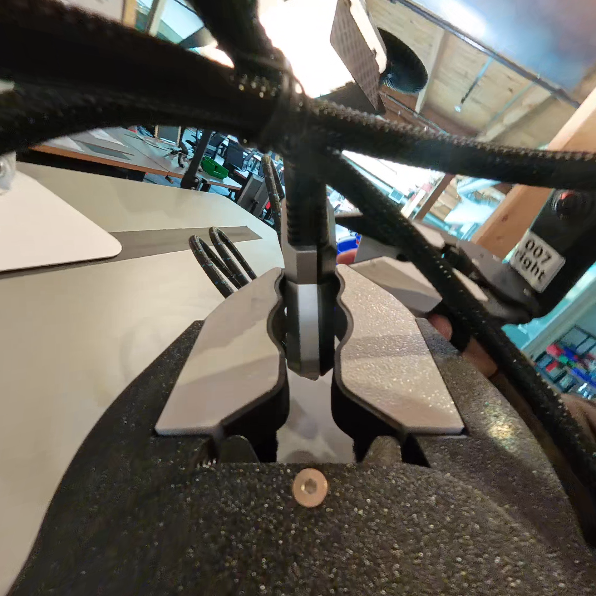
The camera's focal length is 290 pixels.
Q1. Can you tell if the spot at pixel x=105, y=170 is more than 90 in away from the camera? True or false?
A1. false

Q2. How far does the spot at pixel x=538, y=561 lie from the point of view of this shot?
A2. 4.1 cm

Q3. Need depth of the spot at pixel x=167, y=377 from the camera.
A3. 7.6 cm

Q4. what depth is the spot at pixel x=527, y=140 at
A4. 414.0 cm

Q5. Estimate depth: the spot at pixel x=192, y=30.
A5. 497.0 cm

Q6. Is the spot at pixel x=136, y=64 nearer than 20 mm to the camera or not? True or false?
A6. false

